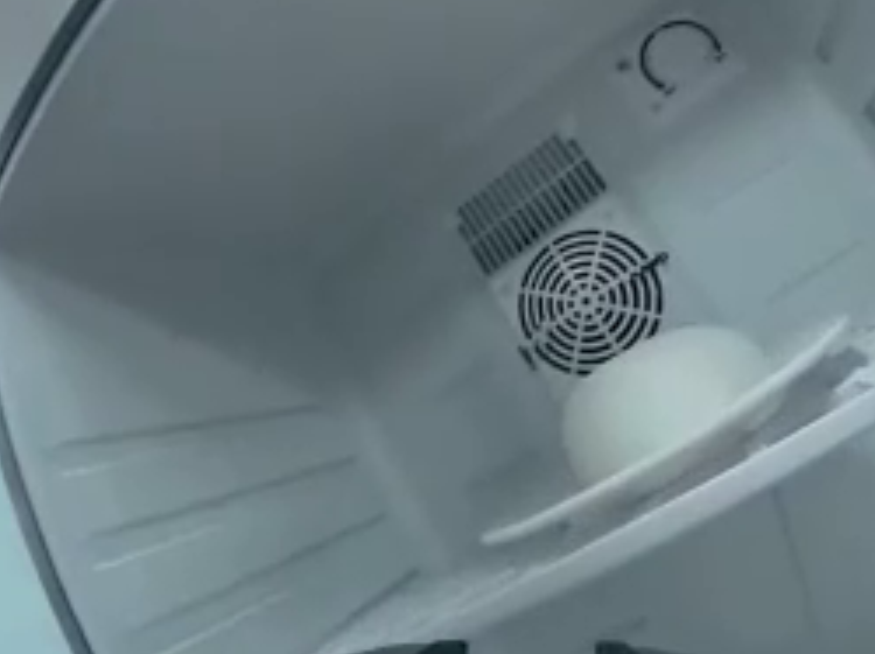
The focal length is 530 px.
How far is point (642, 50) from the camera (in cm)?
26.7
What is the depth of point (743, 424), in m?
0.145
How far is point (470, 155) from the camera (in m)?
0.307
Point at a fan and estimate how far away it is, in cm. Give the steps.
Pixel: (593, 313)
Opposite edges: (516, 302), (663, 302)
Apparent size = 663 - 516 = 147 px
True size ≈ 8.1 cm
Depth = focal length · true size / apparent size = 530 · 8.1 / 147 = 29.2 cm
